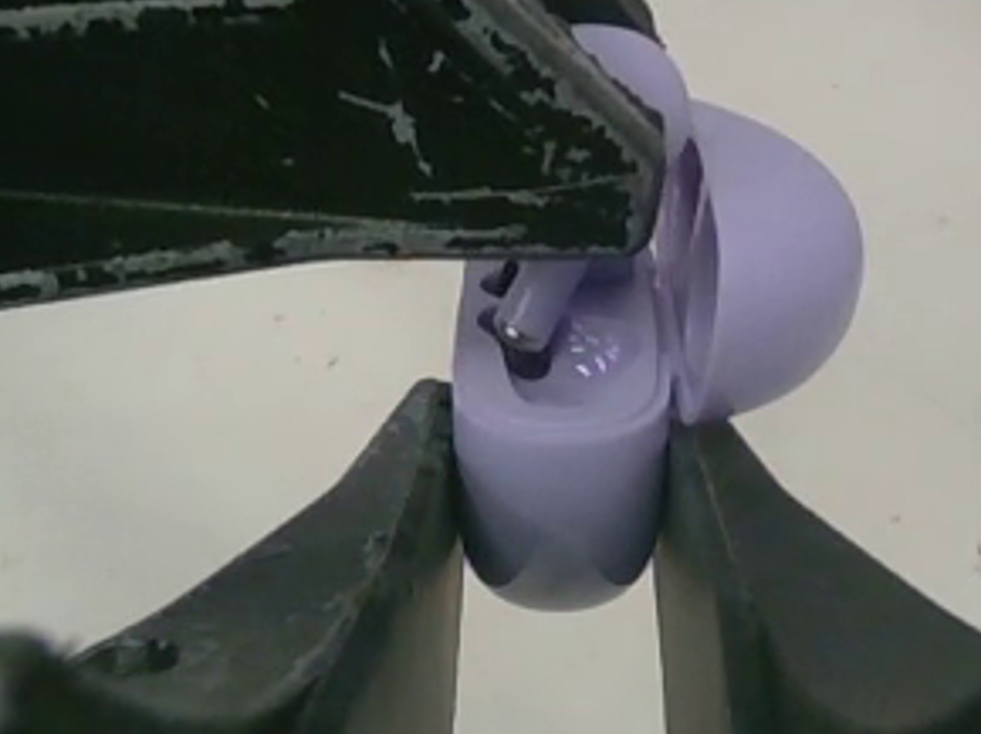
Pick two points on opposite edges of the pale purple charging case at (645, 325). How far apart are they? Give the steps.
Real size ~ 5.1 cm
Endpoints: (518, 599), (742, 118)
Size in the image = sqrt((742 - 518)**2 + (599 - 118)**2) = 531 px
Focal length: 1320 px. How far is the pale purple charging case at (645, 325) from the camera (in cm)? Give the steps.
Distance = focal length * real size / size in the image = 1320 * 5.1 / 531 = 12.7 cm
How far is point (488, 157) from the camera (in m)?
0.106
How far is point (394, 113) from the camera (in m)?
0.102
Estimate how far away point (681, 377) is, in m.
0.120
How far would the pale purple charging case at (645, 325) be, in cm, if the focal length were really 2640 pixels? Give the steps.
Distance = focal length * real size / size in the image = 2640 * 5.1 / 531 = 25.4 cm
